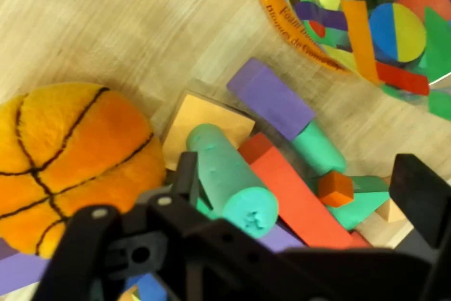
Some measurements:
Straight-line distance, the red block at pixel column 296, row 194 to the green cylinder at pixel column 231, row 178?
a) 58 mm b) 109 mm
b)
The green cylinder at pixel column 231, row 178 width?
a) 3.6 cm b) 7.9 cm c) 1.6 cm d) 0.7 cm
a)
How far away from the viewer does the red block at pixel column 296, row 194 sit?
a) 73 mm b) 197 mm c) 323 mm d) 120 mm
c)
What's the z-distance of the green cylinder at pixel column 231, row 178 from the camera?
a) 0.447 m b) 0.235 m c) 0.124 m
b)
